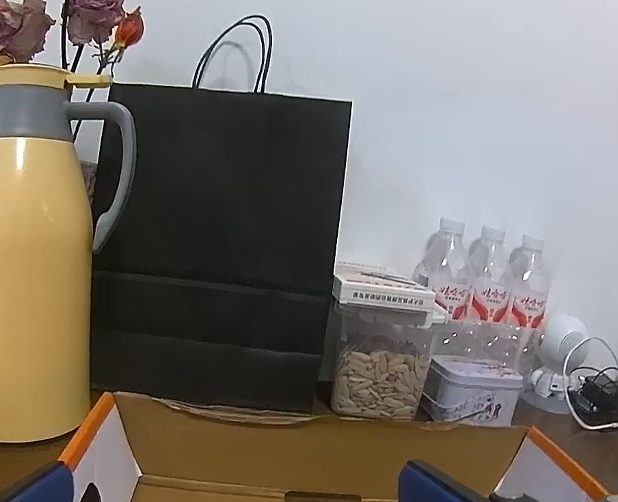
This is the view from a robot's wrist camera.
Input: What's the z-distance of the yellow jug near (22, 272) from the camera (m)? Format: JSON
Output: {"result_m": 0.343}
Input: Is the camera closer to point (393, 108) than to the black paper bag near (219, 251)? Format: JSON
Output: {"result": false}
Input: How far off is point (485, 369) from whoever took this picture (m)? Format: JSON
Output: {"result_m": 0.562}
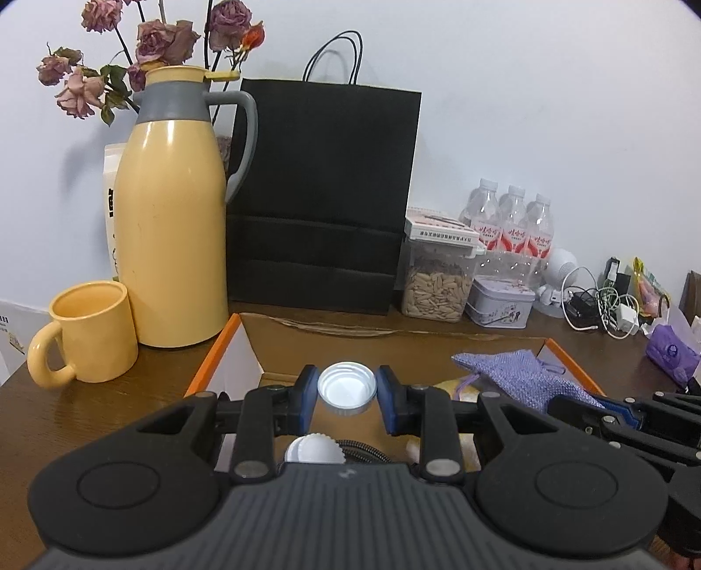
Input: What's the z-distance of the purple pouch near (512, 373) from the camera (m)? Format: JSON
Output: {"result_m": 0.190}
Input: Is the camera closer to point (466, 244) than to the jar near (347, 388)? Format: JSON
Output: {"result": false}
Input: How far off is the white cap near (313, 448) from whoever took this picture (m)? Format: JSON
Output: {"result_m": 0.191}
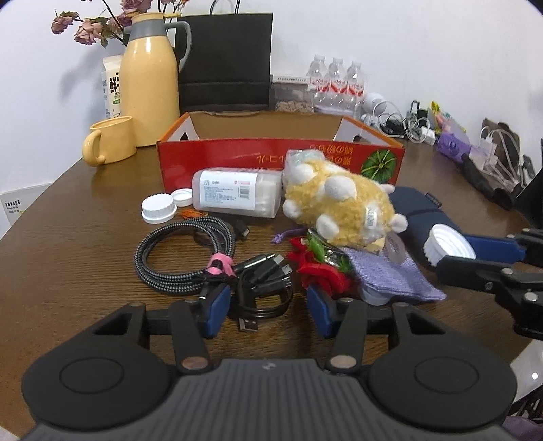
Input: What's the z-distance of the milk carton near (111, 85) from the camera (m)? Format: JSON
Output: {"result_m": 0.454}
Input: Is the camera closer to the yellow thermos jug near (149, 81) than to the black paper bag near (225, 61)? Format: JSON
Output: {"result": true}
Input: How far off is point (333, 374) from whoever took this picture (m)? Format: JSON
Output: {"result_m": 0.057}
